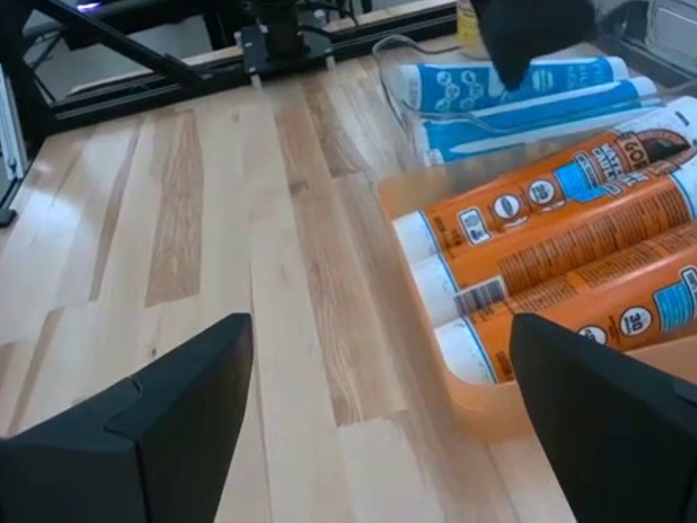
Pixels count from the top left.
Input: In the approach direction, what's the distance between the fingertips and the Gorilla sealant tube located at (616, 214)? Use a full sentence.
Output: The axial distance from the jaws to the Gorilla sealant tube located at (616, 214) is 179 mm.
Input: Which direction, left or right, aligns the end effector with the Gorilla sealant tube located at (616, 214)? Use a full sentence.
Output: Measured against the claw, the Gorilla sealant tube located at (616, 214) lies right.
